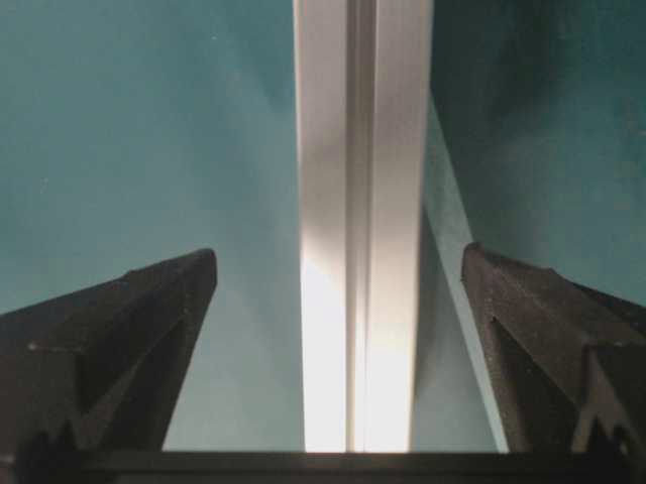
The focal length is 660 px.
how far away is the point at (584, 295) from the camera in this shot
Around 115 mm.
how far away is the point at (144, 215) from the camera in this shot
Around 223 mm.
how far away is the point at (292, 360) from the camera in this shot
Around 241 mm.
